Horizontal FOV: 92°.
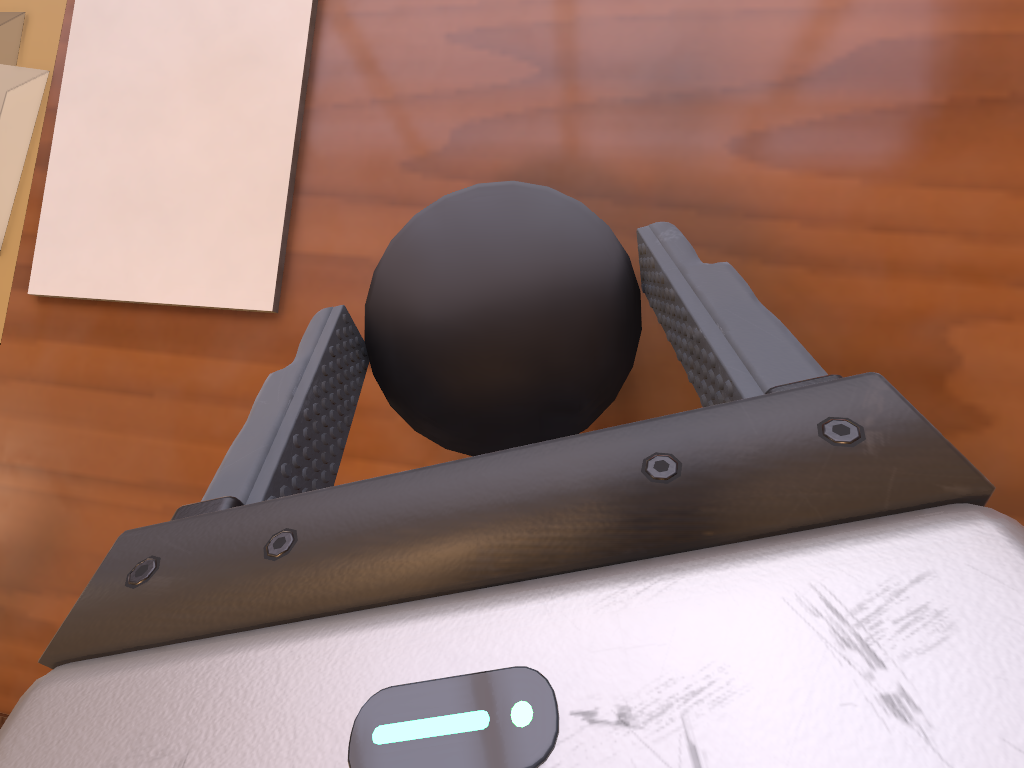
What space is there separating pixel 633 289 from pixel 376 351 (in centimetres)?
7.8

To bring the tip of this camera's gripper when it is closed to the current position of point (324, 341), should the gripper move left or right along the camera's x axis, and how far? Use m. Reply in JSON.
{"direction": "left", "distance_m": 0.045}

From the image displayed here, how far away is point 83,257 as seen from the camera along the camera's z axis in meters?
0.274

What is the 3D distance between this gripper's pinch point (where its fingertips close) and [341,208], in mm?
153

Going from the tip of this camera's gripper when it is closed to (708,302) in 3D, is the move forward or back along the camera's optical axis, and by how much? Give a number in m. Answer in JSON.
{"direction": "back", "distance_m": 0.047}

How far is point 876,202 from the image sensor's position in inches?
8.77

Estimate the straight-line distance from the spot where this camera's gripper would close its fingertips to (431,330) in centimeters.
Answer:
2.2

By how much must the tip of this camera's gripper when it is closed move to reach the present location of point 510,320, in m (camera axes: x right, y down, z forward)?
(0.005, 0.008, -0.005)

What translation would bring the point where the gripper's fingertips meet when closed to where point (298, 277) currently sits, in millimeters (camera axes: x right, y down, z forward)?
(-107, -29, 110)

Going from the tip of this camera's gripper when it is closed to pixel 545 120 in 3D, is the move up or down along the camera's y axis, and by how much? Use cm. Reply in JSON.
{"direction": "up", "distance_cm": 10.5}

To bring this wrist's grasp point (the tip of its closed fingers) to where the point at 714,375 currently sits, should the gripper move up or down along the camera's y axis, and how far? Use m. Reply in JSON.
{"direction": "down", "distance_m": 0.025}

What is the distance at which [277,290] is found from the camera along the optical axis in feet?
0.846

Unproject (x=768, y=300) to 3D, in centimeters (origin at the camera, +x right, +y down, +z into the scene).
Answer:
(11.7, -3.8, 22.6)

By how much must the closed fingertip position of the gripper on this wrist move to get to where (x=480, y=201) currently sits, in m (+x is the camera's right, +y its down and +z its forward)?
(-0.004, -0.028, -0.001)

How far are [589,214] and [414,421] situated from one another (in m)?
0.080

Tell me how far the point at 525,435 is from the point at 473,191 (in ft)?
0.247

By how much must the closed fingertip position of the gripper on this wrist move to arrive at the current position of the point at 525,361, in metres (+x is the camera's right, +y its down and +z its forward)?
(0.009, 0.020, -0.006)

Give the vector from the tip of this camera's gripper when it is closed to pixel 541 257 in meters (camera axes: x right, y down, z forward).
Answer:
(0.014, -0.010, -0.005)

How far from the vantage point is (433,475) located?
6.8 cm

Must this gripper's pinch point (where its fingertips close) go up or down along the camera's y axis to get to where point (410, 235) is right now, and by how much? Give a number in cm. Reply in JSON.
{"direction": "up", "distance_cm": 1.9}
